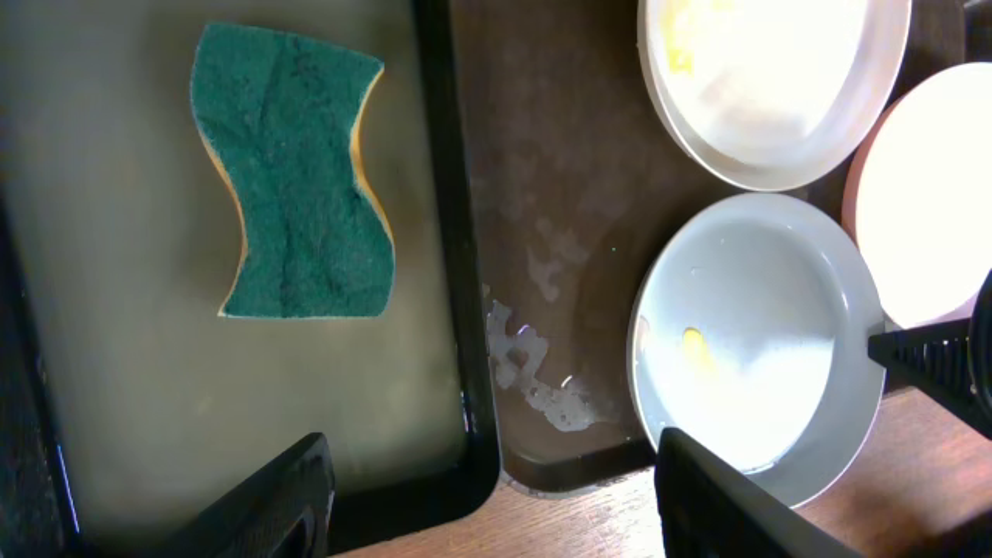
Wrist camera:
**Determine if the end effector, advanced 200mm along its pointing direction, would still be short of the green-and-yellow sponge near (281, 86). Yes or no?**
no

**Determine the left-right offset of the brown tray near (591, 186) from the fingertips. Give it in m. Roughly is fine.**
My estimate is 0.05m to the right.

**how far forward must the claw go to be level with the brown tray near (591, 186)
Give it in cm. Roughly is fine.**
20cm along the approach axis.

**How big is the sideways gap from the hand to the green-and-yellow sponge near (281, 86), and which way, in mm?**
Close to 85mm to the left.

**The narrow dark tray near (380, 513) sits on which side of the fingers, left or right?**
left

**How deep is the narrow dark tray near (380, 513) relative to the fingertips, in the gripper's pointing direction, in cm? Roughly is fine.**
Roughly 10cm.

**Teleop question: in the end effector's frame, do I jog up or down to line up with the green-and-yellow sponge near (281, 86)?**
It's up in the gripper's frame.

